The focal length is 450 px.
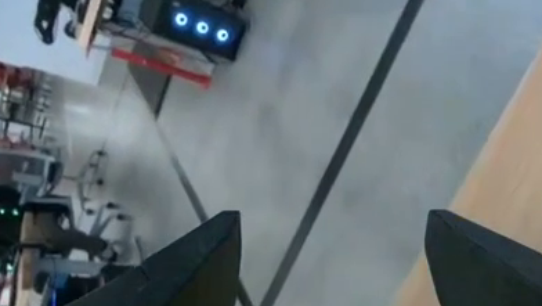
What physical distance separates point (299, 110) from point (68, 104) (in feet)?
14.128

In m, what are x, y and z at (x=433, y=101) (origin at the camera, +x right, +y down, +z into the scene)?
(0.489, -0.154, 1.320)

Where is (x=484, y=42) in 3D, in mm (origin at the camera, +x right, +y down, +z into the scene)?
(594, -307, 1210)

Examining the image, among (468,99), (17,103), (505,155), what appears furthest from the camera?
(17,103)

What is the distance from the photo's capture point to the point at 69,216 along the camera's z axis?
3.514 metres

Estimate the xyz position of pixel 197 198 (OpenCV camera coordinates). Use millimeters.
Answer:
(-419, 261, 2578)

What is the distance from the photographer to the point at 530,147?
0.120 m

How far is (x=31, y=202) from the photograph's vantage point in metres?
3.378

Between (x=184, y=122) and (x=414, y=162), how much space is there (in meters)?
1.935

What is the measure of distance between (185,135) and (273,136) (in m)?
1.034

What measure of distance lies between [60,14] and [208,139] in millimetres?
1149

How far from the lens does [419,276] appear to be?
142 millimetres

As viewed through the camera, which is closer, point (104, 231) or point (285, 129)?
point (285, 129)

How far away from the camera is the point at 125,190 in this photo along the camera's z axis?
3762mm

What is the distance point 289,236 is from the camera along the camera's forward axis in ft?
5.828

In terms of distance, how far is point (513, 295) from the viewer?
68mm

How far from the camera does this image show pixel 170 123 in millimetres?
3170

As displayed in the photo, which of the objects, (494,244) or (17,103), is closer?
(494,244)

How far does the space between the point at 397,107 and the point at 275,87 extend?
0.786 m

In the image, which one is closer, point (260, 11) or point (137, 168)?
point (260, 11)

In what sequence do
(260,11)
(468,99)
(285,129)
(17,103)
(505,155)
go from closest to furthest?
(505,155)
(468,99)
(285,129)
(260,11)
(17,103)

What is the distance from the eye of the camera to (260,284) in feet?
6.148

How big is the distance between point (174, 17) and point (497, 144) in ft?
7.770
